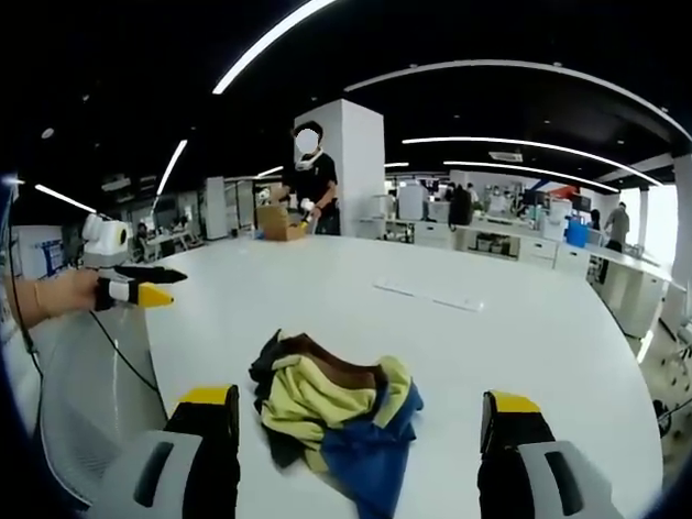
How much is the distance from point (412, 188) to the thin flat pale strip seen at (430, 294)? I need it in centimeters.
Just about 219.6 cm.
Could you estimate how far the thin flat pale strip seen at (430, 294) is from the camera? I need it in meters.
0.571 m.
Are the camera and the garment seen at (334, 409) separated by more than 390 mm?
No
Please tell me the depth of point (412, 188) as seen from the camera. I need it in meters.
About 2.502 m.
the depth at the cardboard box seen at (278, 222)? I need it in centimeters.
About 142.2 cm from the camera.
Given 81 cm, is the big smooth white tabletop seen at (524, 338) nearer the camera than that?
Yes
